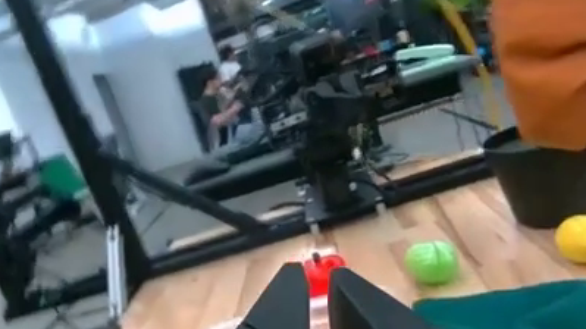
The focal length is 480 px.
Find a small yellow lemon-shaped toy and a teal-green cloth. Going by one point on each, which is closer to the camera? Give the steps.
Small yellow lemon-shaped toy: at (583, 232), depth ≈ 42.8 cm
Teal-green cloth: at (530, 325), depth ≈ 34.2 cm
Compare the depths: 34.2 < 42.8
Answer: teal-green cloth
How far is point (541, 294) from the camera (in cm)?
41.0
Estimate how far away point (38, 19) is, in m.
0.697
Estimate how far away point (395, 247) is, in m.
0.613
